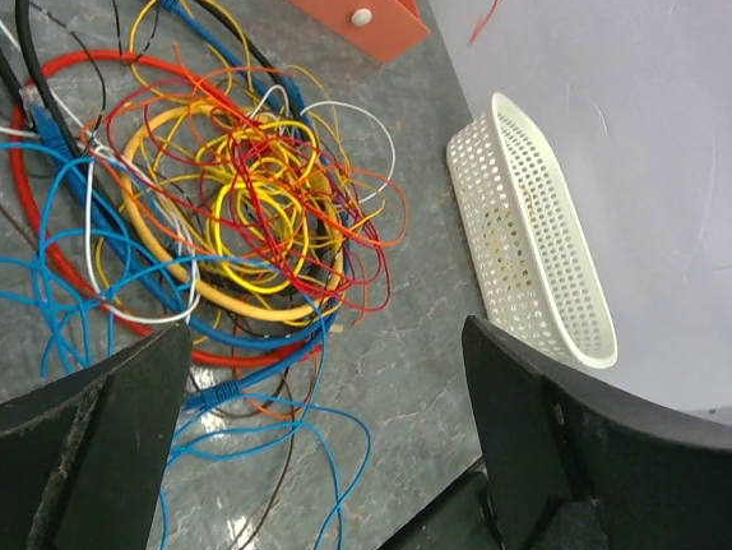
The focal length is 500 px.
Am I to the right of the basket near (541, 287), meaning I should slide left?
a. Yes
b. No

b

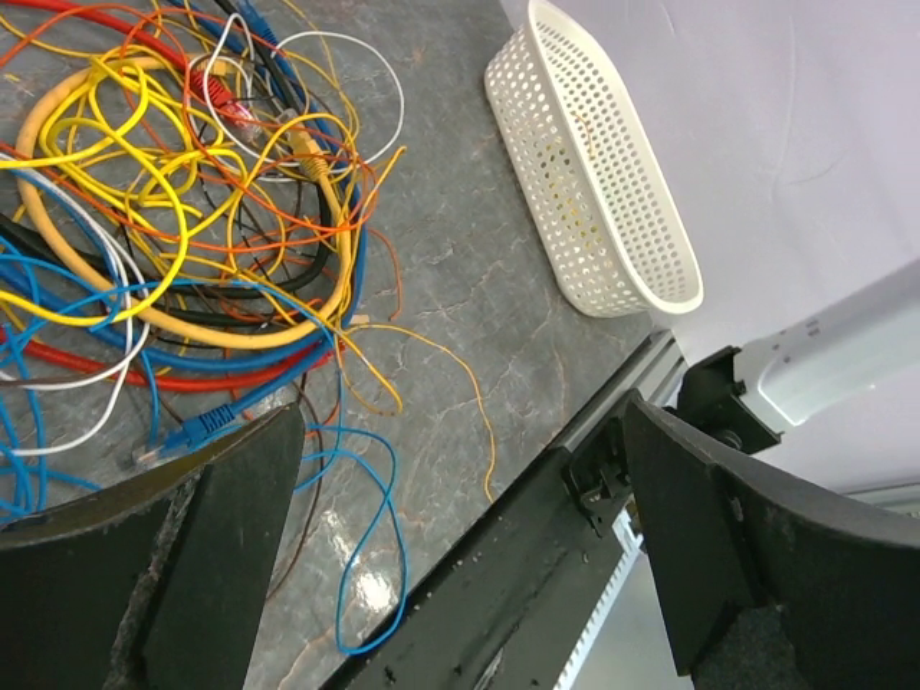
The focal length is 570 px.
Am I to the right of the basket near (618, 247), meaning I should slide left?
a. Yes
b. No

b

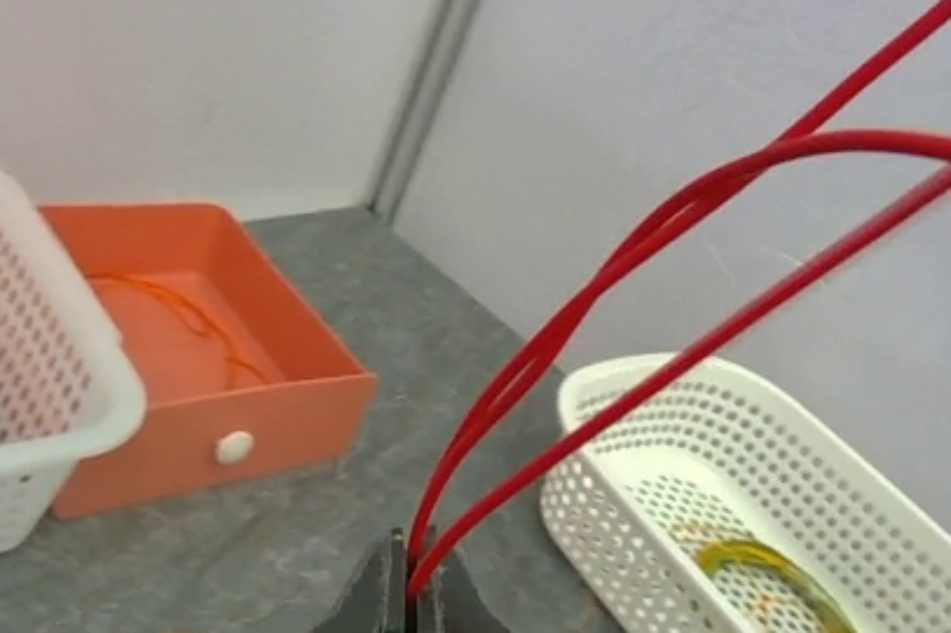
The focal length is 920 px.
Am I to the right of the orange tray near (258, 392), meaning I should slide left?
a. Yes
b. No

a

